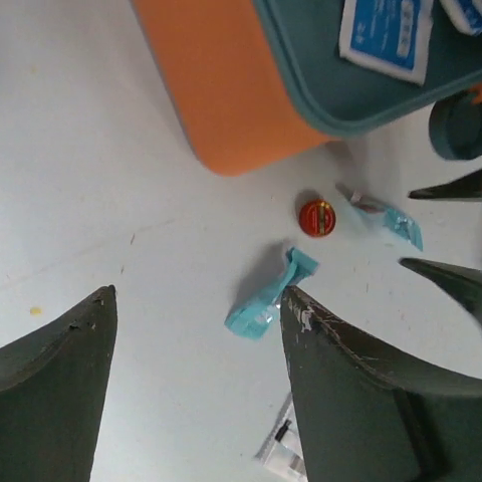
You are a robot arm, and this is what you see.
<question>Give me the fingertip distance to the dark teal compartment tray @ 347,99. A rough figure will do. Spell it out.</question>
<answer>one hundred thirteen millimetres</answer>
